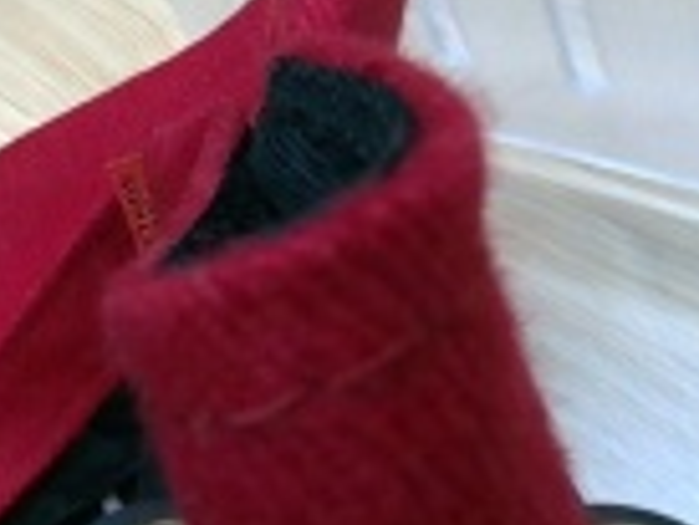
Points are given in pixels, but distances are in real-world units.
- dist point (176, 344) to point (73, 38): 40.5 centimetres.
- proximity winner point (522, 201) vs point (176, 344): Point (176, 344).
- range to point (477, 7): 27.8 centimetres.
- lens-to-point (73, 38) distance: 43.3 centimetres.
